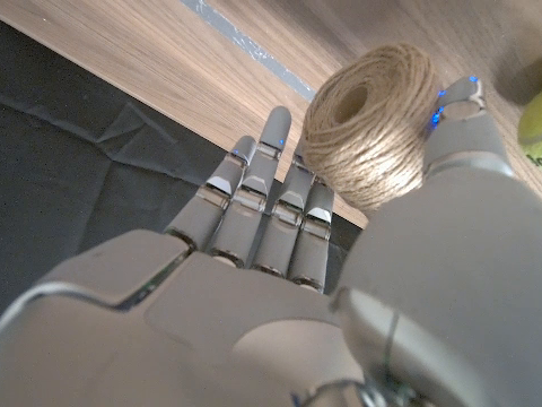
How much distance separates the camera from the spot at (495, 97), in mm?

211 millimeters

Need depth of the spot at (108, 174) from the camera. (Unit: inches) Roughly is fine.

17 inches

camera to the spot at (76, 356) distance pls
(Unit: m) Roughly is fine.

0.05 meters

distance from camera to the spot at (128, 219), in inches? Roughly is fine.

17 inches

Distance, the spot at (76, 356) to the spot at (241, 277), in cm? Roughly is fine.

4 centimeters

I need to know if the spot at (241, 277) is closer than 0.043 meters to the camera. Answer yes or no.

no

